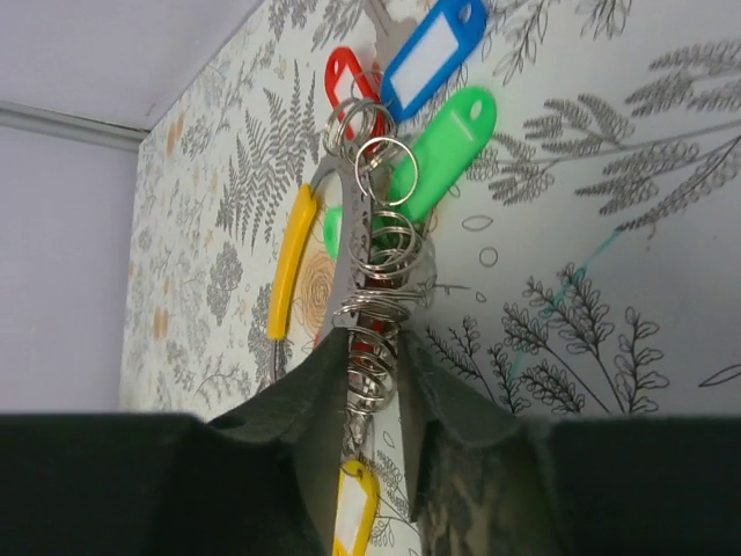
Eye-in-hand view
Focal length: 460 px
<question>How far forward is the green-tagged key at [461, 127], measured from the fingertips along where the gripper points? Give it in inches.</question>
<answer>1.5 inches</answer>
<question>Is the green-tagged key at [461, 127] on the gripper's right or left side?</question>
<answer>right</answer>
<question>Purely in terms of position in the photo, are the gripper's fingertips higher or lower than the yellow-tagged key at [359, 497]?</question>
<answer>higher</answer>
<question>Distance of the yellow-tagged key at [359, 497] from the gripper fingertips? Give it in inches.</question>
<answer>2.6 inches</answer>
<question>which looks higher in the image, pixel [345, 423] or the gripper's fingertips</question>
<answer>the gripper's fingertips</answer>
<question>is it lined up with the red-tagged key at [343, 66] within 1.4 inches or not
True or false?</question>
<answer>false</answer>
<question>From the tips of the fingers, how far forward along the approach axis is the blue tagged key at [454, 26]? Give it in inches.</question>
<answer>2.7 inches</answer>
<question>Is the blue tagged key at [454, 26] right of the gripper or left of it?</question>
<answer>right</answer>
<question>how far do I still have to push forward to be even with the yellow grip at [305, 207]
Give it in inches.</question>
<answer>3.1 inches</answer>
